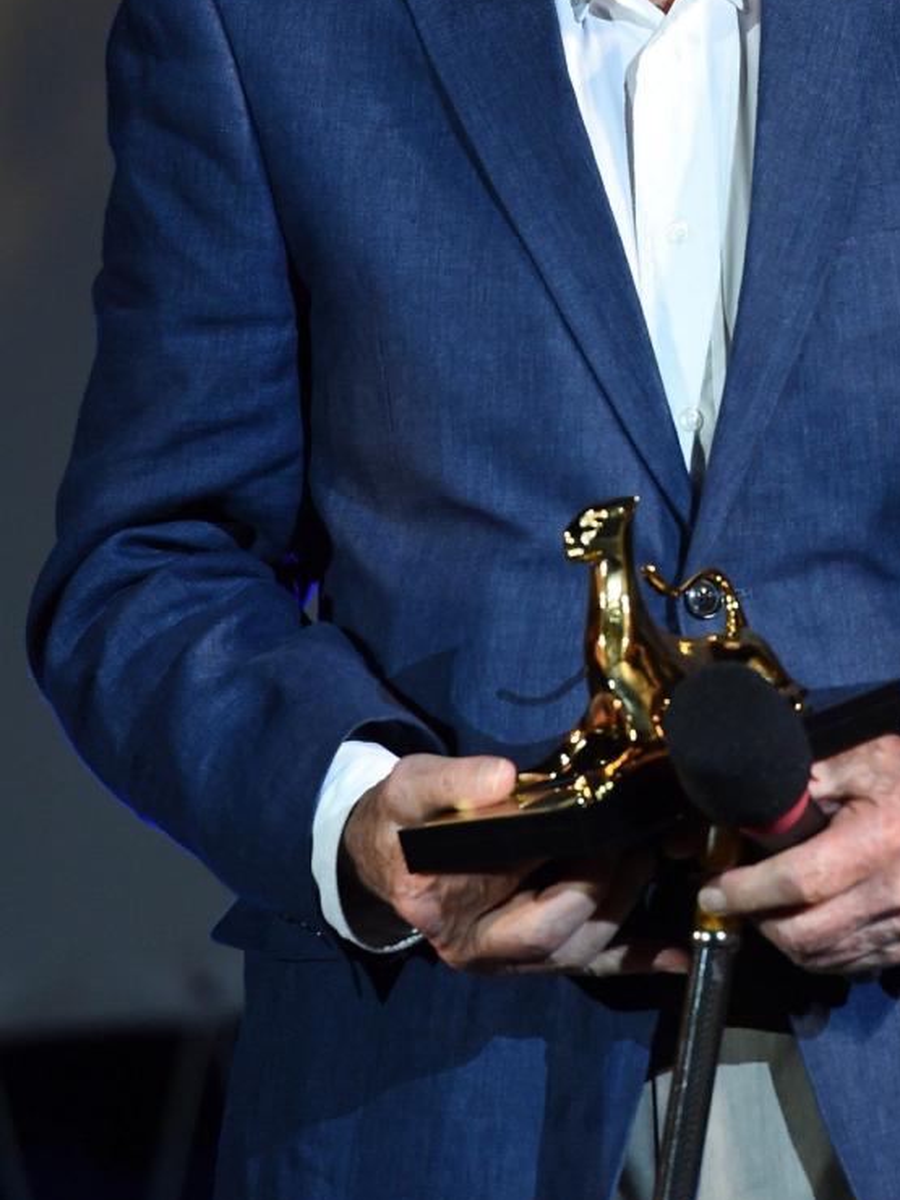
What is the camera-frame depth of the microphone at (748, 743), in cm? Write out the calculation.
Edges: (738, 660), (739, 839)
Physical size parallel to the image plane ≈ 7.7 cm
Size in the image = √((739 − 738)² + (839 − 660)²) = 179 px
Focal length ≈ 10120 px
Depth = focal length × physical size / size in the image = 10120 × 7.7 / 179 = 435.3 cm
